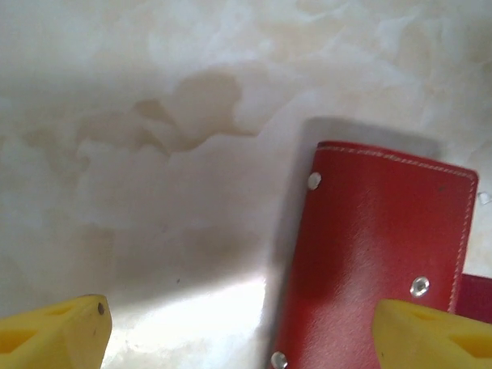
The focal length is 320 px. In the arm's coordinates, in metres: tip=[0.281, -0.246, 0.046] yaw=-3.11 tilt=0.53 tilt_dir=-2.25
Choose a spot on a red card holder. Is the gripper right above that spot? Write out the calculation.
Red card holder: at (385, 224)
Where the gripper would land: (211, 278)
Error right in the picture ≈ 0.064 m
Error up in the picture ≈ 0.022 m
Picture right, in the arm's axes = (cos(yaw), sin(yaw)) = (cos(-3.11), sin(-3.11)) = (-1.000, -0.032)
Picture up, in the arm's axes = (-sin(yaw), cos(yaw)) = (0.032, -1.000)
Move = error right × picture right + error up × picture up = 0.064 × (-1.000, -0.032) + 0.022 × (0.032, -1.000) = (-0.063, -0.024) m
Target = tip + move = (0.281, -0.246) + (-0.063, -0.024) = (0.218, -0.270) m
Distance to move = √((-0.063)² + (-0.024)²) = 0.067 m
Lined up (within 0.02 m)? 0.067 ≥ 0.02, so no
